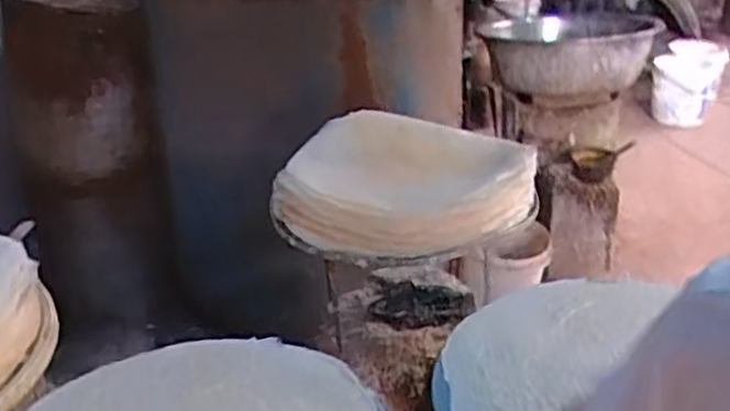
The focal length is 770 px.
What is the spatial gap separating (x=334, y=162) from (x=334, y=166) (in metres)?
0.022

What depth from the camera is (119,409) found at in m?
0.750

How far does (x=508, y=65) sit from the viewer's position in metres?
2.446

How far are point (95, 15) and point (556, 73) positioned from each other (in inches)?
52.38

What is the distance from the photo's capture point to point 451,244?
1012 millimetres

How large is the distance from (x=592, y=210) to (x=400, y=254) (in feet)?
4.642

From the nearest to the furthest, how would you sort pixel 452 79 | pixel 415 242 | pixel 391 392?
pixel 415 242 < pixel 391 392 < pixel 452 79

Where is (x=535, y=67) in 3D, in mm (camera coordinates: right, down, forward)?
(520, -420, 2352)

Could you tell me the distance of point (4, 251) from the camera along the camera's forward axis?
0.948m

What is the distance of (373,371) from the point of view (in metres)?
1.167

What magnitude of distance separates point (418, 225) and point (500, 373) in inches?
10.43

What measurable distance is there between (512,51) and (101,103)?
1.252 metres

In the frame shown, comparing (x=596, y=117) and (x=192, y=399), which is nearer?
(x=192, y=399)

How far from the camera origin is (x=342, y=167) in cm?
115.2

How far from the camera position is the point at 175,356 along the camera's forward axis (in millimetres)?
821

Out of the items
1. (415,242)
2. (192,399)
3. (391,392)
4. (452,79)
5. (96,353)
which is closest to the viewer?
(192,399)

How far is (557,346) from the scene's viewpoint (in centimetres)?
83.6

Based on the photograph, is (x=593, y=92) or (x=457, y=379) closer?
(x=457, y=379)

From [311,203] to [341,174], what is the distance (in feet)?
0.370

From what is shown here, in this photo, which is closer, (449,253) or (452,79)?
(449,253)

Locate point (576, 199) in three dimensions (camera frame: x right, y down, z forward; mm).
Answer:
(617, -18, 2251)

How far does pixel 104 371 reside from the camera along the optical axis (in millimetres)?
816

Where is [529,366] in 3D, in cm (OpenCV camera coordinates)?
(17.2, 16.8, 80.8)
